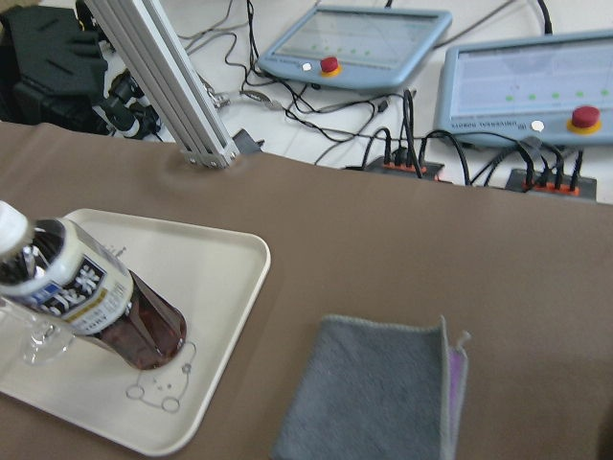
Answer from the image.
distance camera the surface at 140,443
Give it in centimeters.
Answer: Approx. 38 centimeters.
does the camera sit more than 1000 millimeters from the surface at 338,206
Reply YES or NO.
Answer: NO.
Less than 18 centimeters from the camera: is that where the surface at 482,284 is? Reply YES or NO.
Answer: NO.
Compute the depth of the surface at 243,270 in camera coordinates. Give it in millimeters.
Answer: Approx. 465 millimeters.
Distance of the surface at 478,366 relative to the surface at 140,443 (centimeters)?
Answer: Approx. 29 centimeters.
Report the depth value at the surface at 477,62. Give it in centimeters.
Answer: Approx. 70 centimeters.
